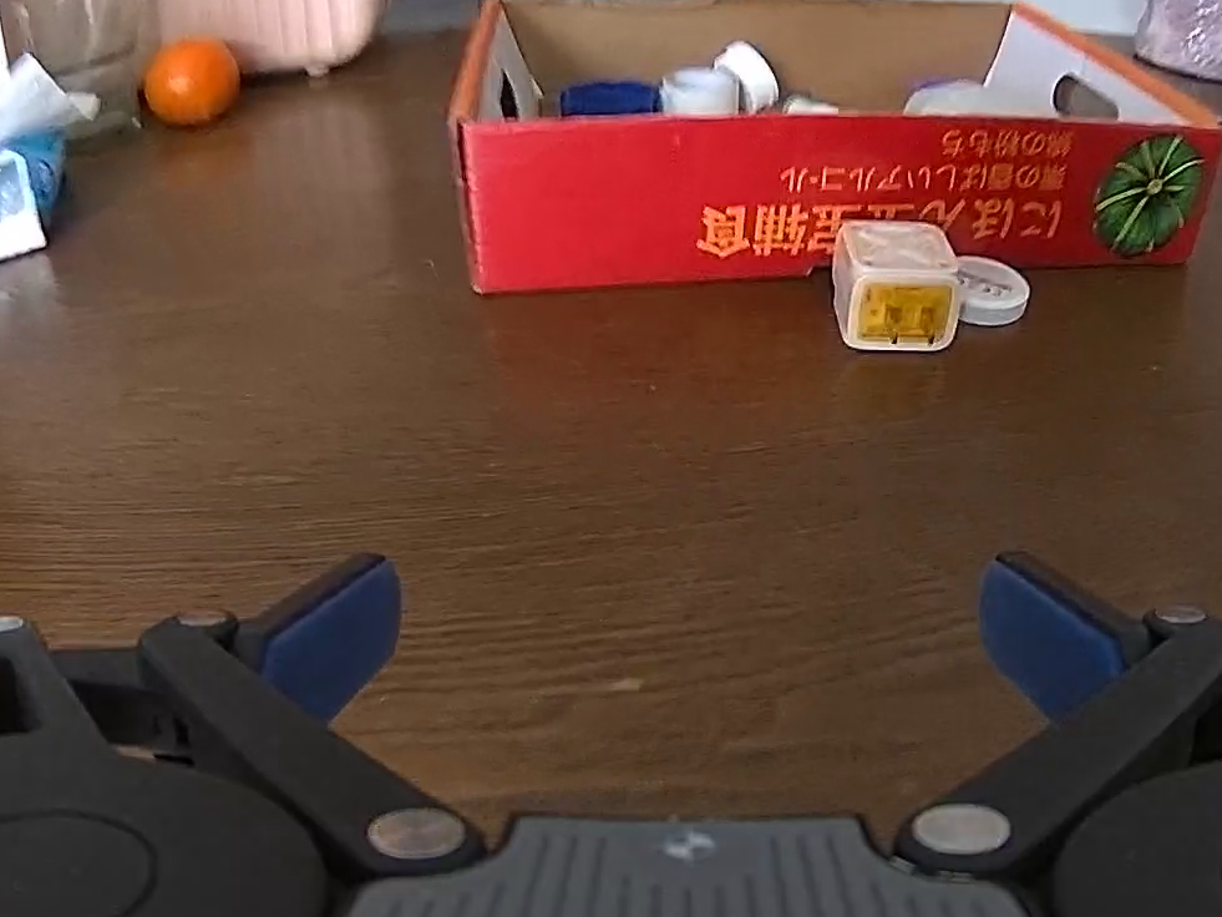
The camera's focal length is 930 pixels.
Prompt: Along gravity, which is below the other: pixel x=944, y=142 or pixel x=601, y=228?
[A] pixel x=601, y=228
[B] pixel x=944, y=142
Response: [A]

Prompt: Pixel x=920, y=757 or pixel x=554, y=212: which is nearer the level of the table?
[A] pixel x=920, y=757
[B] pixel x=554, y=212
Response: [A]

